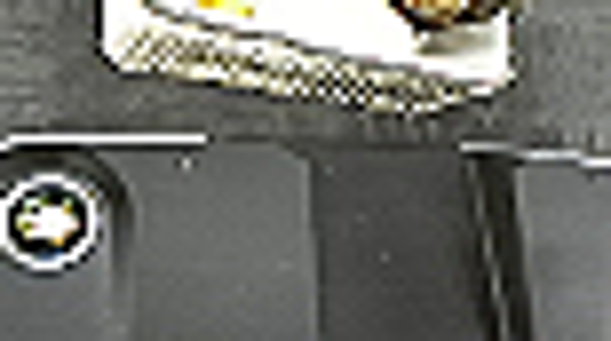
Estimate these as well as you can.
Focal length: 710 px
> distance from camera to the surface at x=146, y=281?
I'd estimate 18.6 inches.
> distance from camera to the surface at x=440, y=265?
I'd estimate 23.6 inches.
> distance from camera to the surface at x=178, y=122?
I'd estimate 30.5 inches.
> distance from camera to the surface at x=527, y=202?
I'd estimate 23.9 inches.
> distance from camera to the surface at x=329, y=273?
I'd estimate 22.1 inches.
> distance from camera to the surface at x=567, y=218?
I'd estimate 24.4 inches.
